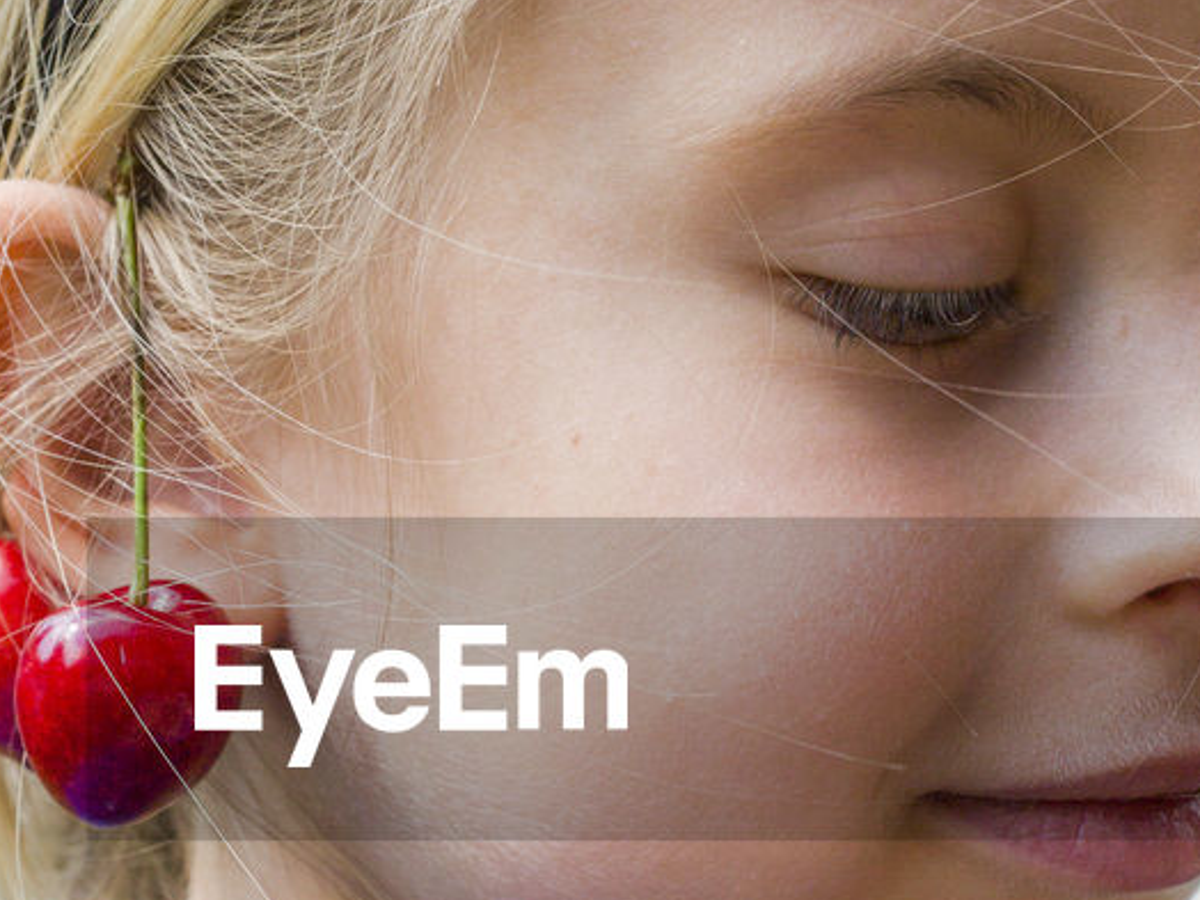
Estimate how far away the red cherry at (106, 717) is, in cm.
54.8
